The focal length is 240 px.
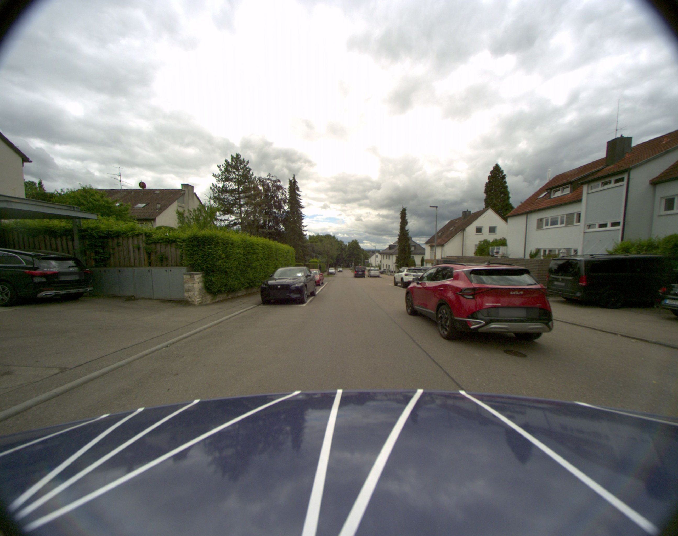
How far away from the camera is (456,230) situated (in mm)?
37341

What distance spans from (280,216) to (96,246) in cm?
3834

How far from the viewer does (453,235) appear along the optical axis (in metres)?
36.1

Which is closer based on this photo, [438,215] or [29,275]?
[29,275]

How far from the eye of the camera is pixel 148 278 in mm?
9012

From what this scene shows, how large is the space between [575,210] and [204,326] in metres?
25.7

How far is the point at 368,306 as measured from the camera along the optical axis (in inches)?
389

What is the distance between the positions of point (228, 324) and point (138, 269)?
5.61 metres

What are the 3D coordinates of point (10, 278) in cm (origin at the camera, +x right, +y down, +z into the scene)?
(-937, 22, 676)

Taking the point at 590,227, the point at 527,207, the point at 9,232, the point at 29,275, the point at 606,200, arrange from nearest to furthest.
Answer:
the point at 29,275 < the point at 9,232 < the point at 606,200 < the point at 590,227 < the point at 527,207

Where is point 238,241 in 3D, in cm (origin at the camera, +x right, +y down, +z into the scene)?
(-486, -138, 1140)

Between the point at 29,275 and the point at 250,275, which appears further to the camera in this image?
the point at 250,275

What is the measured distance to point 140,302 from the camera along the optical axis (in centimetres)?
911

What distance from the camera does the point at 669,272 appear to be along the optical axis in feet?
27.0

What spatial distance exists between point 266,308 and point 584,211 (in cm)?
2143

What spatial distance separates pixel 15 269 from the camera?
22.6 ft

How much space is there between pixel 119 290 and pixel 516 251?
1249 inches

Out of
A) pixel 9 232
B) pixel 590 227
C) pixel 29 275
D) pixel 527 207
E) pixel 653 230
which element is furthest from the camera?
pixel 527 207

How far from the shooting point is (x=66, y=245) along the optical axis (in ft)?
30.1

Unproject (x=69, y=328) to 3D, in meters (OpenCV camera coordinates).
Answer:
(-6.86, 1.47, 6.03)

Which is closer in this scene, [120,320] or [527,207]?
[120,320]

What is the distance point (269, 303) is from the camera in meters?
10.5

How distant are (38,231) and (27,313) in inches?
161
